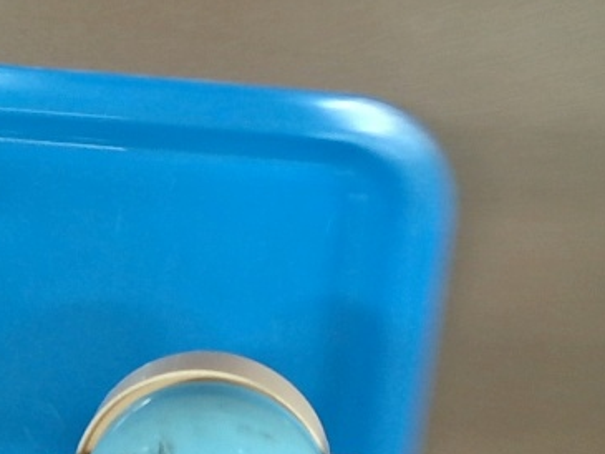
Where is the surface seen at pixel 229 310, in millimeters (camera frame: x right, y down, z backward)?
(-28, 31, -237)

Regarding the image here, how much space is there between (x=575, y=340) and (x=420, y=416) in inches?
2.63

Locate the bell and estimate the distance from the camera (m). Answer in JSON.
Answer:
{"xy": [201, 429], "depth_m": 0.131}

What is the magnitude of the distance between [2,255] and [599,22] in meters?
0.228

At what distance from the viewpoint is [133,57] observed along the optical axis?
0.221m

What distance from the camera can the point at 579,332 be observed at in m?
0.255

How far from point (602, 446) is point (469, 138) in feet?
0.454

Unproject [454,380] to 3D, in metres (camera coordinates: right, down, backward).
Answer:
(0.059, 0.060, -0.254)

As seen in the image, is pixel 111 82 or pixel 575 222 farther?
pixel 575 222

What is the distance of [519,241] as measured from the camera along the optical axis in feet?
0.808

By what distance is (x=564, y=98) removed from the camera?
0.238 m

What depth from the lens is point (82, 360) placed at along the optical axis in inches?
9.30

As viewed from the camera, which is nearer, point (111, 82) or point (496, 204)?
point (111, 82)

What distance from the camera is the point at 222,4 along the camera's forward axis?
22.1cm

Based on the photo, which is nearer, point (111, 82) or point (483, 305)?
point (111, 82)

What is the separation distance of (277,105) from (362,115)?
0.085 ft

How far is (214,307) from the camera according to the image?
0.237 m

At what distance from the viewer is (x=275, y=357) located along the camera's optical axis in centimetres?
24.2
